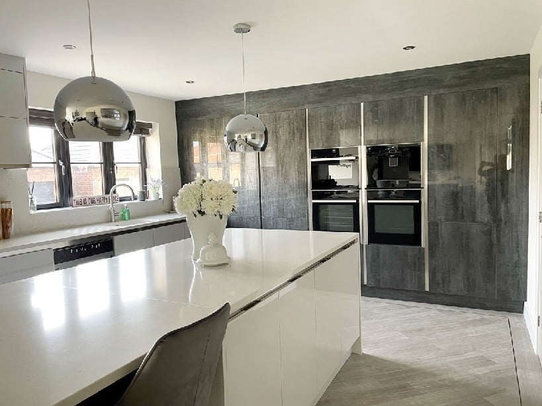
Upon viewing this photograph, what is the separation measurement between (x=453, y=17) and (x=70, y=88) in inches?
96.6

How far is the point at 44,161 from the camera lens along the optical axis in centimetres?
453

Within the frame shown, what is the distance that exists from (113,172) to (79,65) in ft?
5.26

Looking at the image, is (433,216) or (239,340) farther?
(433,216)

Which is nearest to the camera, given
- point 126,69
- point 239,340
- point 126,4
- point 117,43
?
point 239,340

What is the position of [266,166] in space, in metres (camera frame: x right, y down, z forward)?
(-0.06, -0.45, 5.42)

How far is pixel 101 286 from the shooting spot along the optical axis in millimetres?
2018

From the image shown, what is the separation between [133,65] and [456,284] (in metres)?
3.73

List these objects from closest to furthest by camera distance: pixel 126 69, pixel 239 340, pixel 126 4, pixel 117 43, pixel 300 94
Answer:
pixel 239 340
pixel 126 4
pixel 117 43
pixel 126 69
pixel 300 94

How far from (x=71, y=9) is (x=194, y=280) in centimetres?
177

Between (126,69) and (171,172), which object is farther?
(171,172)

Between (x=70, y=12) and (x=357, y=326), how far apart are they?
2.85m

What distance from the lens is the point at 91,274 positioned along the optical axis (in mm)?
2275

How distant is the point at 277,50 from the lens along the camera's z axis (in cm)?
361

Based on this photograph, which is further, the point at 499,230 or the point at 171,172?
the point at 171,172

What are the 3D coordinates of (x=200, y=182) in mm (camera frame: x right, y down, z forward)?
(-375, -108, 2379)

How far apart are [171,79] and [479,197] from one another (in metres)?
3.30

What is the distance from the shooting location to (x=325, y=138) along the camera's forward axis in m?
5.02

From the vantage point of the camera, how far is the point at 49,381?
1.12 metres

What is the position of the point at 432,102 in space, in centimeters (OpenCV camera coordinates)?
(161, -101, 444)

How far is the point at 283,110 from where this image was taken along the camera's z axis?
5.24 m

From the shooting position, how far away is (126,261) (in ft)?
8.47

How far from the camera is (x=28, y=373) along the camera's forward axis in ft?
3.85
